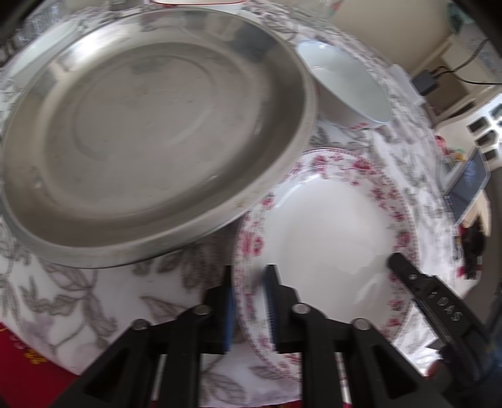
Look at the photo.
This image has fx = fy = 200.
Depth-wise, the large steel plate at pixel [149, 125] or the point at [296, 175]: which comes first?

large steel plate at pixel [149, 125]

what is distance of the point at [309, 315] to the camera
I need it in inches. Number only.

2.6

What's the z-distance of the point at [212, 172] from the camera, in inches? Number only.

4.5

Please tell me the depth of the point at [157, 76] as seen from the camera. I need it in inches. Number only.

4.9

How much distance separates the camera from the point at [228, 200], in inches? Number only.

3.0

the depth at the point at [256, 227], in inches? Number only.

4.9

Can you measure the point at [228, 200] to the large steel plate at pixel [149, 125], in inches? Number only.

3.3

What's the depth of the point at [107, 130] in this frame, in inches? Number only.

4.1

